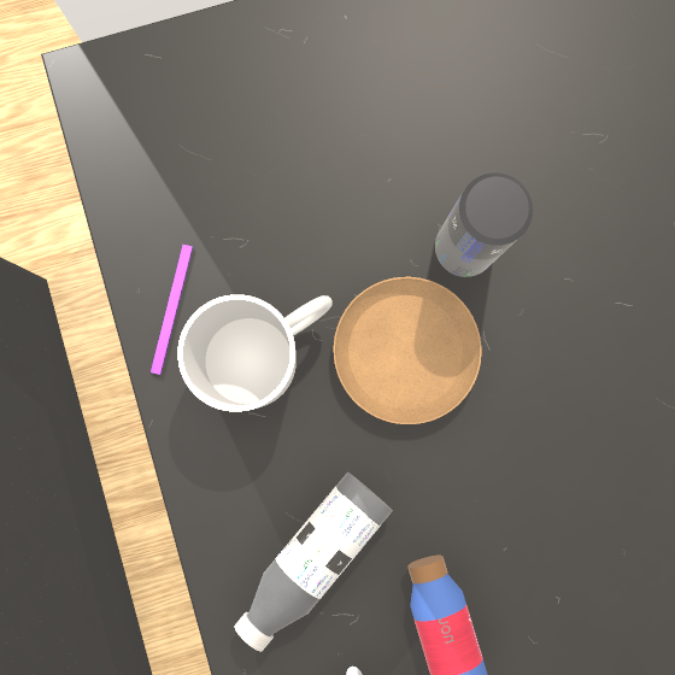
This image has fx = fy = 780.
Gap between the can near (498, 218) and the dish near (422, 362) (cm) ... 1.7 cm
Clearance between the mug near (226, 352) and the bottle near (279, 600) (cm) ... 8.4 cm
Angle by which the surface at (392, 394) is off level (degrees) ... 0 deg
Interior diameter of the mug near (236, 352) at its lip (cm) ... 8.0 cm
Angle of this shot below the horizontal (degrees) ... 84 deg
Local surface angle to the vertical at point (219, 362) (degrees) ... 90 deg
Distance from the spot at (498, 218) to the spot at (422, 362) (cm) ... 16.5 cm
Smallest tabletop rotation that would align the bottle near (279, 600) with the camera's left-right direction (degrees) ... 50 deg
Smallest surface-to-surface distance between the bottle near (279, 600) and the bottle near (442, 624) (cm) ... 3.8 cm
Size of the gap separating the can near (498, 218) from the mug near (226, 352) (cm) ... 10.2 cm
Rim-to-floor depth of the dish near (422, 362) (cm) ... 1.7 cm
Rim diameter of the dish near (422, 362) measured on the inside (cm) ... 12.2 cm
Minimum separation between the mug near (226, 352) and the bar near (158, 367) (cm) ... 3.0 cm
